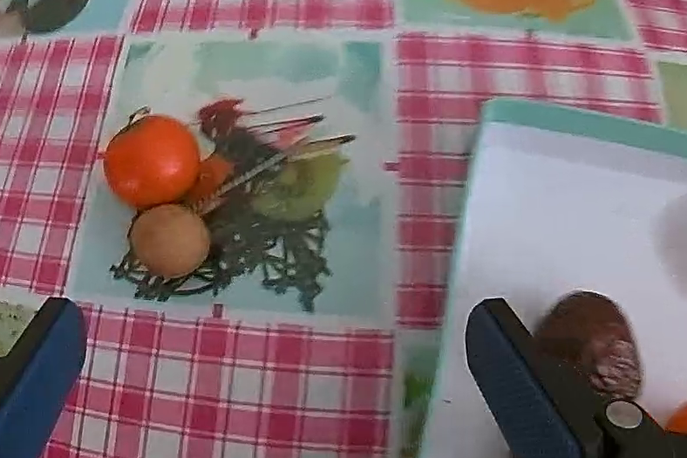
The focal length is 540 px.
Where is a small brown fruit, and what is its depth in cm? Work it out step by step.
Location: (170, 237)
Opposite edges: (131, 251), (209, 233)
Size in the image = sqrt((209 - 131)**2 + (251 - 233)**2) = 80 px
Real size ~ 2.8 cm
Distance = focal length * real size / size in the image = 540 * 2.8 / 80 = 18.9 cm
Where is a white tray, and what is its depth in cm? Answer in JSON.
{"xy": [579, 189], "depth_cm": 18.6}
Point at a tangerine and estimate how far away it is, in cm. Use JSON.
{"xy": [152, 160], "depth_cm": 18.3}
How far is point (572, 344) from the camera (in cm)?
13.6
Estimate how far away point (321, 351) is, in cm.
17.4
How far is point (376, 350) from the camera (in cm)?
17.2
